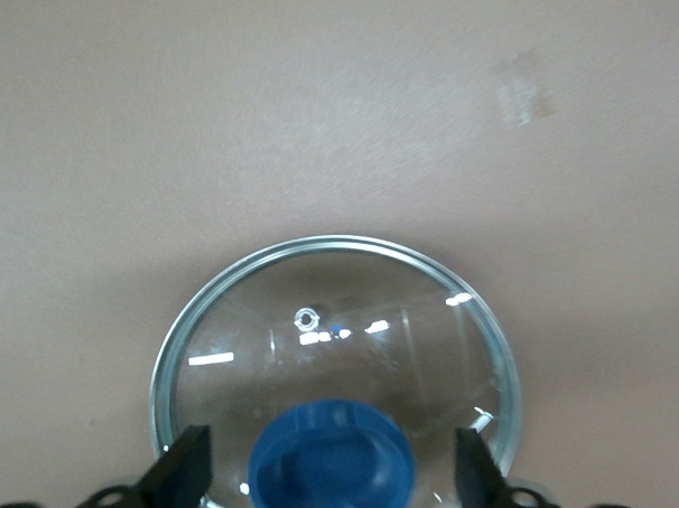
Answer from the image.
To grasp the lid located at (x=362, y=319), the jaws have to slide right.
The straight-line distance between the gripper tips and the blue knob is one centimetre.
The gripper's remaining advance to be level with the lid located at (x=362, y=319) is four centimetres.
